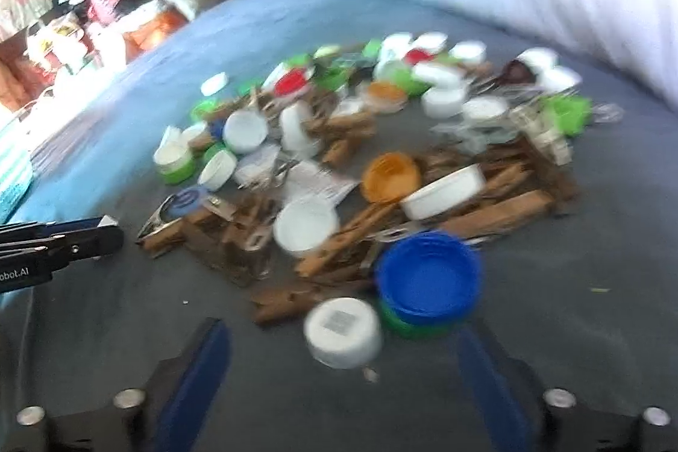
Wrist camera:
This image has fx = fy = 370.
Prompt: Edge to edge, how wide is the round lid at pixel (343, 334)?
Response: about 2.9 cm

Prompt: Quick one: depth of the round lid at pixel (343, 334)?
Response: about 14.1 cm

